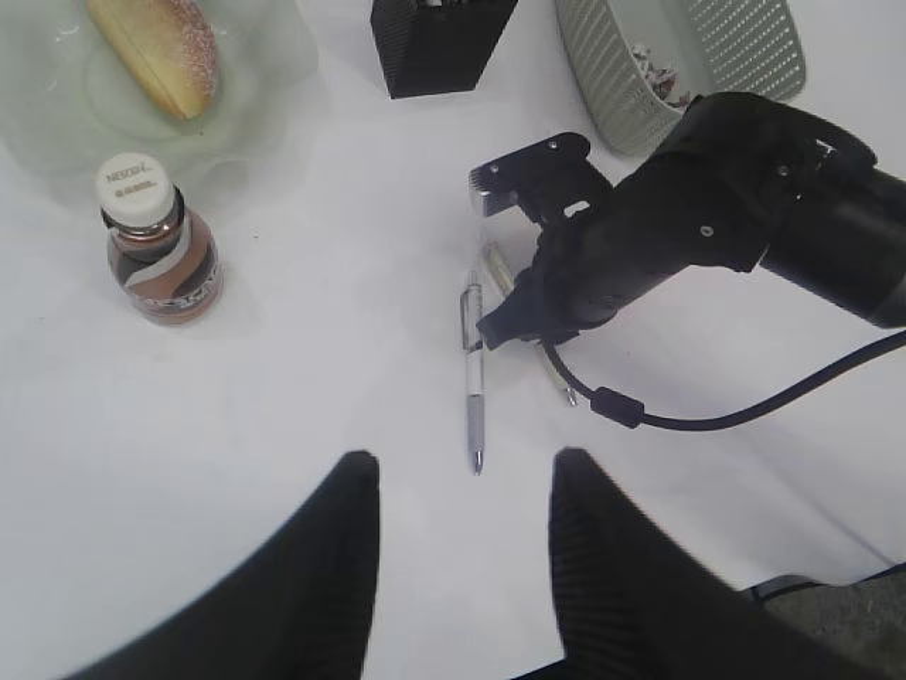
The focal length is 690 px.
**Question:** How much more must the gripper move forward for its fingers to be level with the white cap at (136, 191)? I need it in centimetres. Leave out the unit.
**Answer:** 21.6

**Question:** Is the white cap at (136, 191) positioned to the left or right of the gripper in this frame?
**Answer:** left

**Question:** I want to touch the pen holder at (435, 43). How should I move, in my own frame? I need it in centimetres. Leave out the unit. Positive means right and down and forward.
**Answer:** [-1.8, -7.6, 42.1]

**Question:** How far vertically does the white cap at (136, 191) sit from the gripper's forward line, in the gripper's own frame? I need it in centimetres. Leave out the unit. Count down as positive.
**Answer:** -1.1

